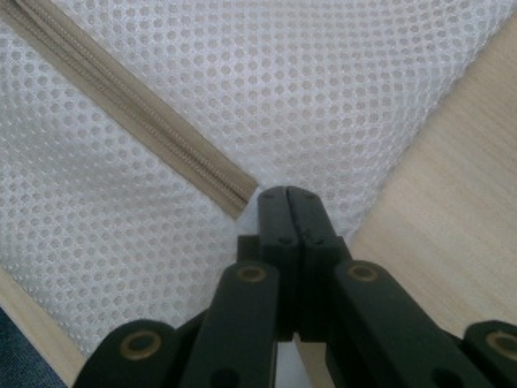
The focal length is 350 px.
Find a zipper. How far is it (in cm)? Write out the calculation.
Position in the image: (130, 105)
Opposite edges: (107, 112), (136, 79)
Size in the image = √((136 - 107)² + (112 - 79)²) = 44 px
Physical size ≈ 1.5 cm
Depth = focal length · physical size / size in the image = 350 · 1.5 / 44 = 11.9 cm
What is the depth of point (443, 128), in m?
0.114
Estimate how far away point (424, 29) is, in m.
0.115
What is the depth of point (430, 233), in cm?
11.1
